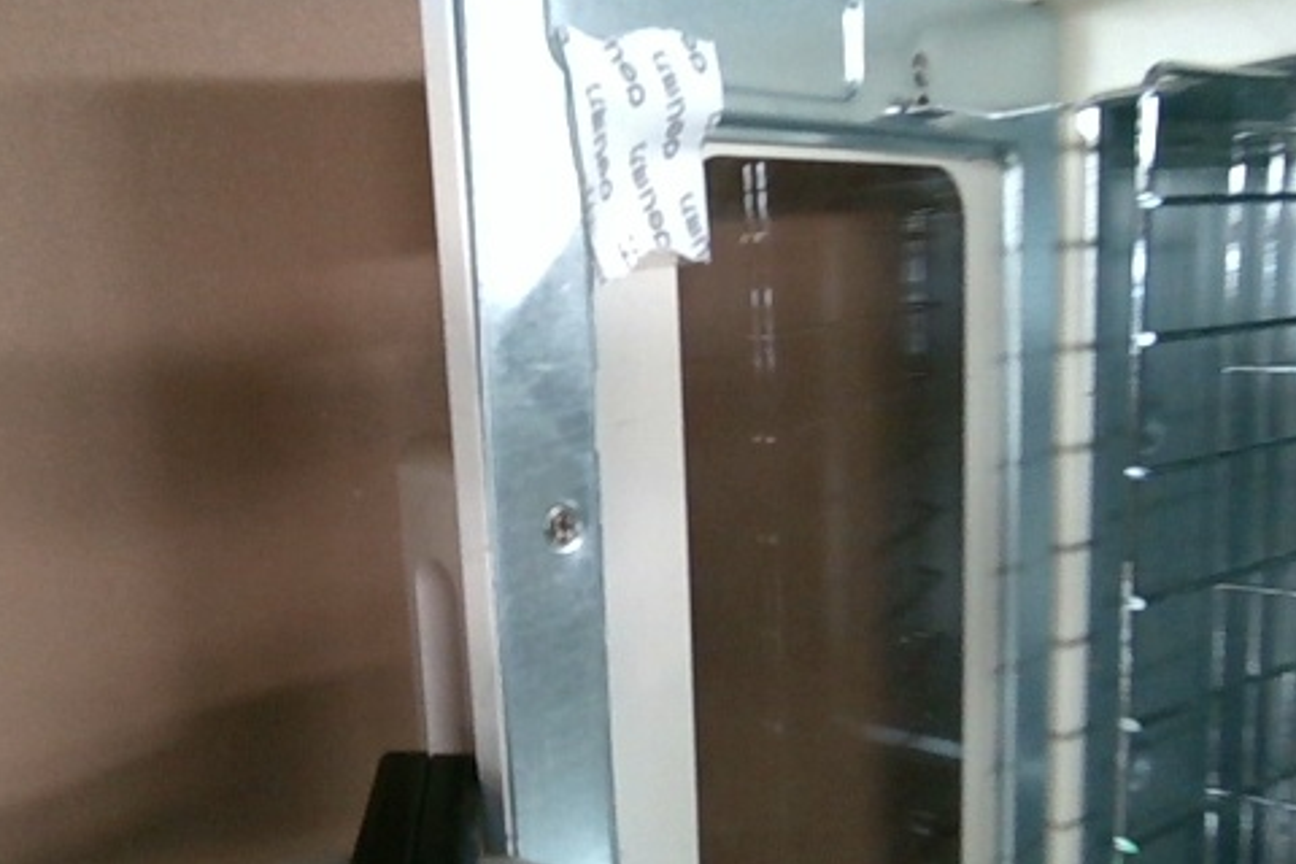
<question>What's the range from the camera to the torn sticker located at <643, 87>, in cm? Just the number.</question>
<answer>14</answer>
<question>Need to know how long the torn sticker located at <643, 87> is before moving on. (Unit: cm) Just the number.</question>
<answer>3</answer>
